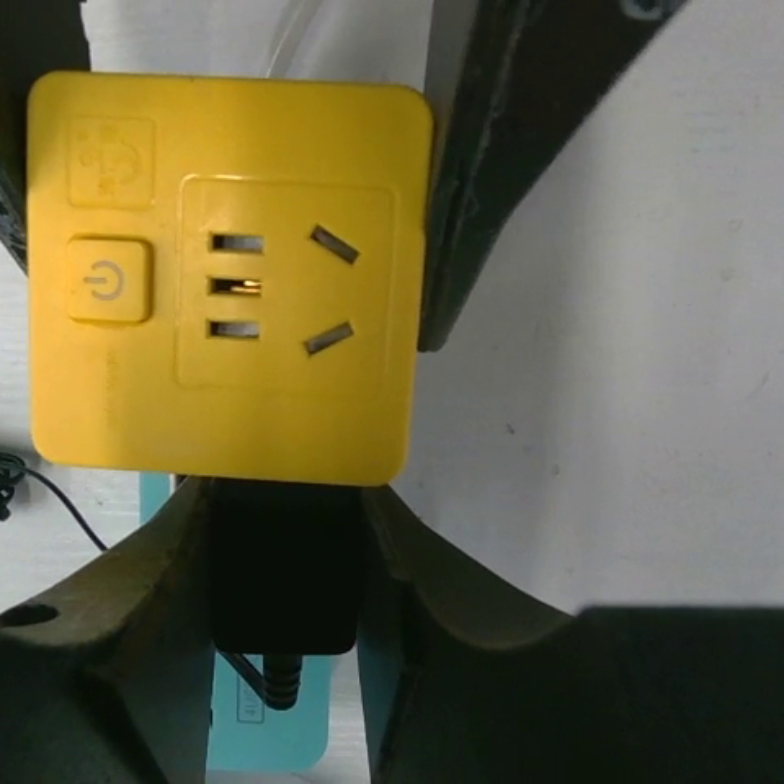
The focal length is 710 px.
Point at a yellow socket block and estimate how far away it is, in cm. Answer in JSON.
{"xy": [229, 191], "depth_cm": 8.9}
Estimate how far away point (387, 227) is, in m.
0.089
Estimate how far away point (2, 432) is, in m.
0.199
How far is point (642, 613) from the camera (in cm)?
3.4
